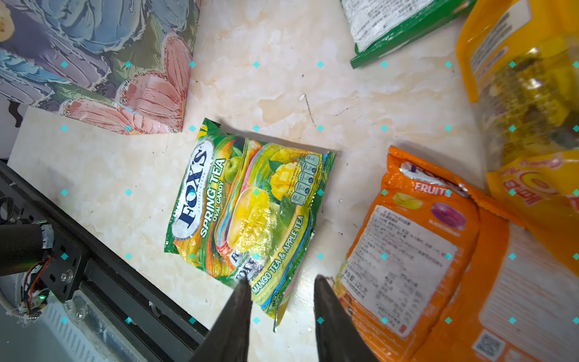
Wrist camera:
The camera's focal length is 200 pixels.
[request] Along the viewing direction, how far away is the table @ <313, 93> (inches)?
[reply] 8 inches
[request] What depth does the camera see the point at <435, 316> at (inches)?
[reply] 4 inches
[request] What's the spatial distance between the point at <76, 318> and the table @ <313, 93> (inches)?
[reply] 15 inches
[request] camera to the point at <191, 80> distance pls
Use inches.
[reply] 10 inches
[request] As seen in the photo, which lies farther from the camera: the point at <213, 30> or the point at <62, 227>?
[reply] The point at <62, 227>
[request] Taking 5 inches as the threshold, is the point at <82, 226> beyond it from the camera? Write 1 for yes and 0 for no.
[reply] 1
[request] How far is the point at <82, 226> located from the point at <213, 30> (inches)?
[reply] 13 inches
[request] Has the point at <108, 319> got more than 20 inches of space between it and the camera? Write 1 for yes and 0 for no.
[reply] 0
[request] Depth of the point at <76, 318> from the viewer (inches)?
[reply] 10 inches
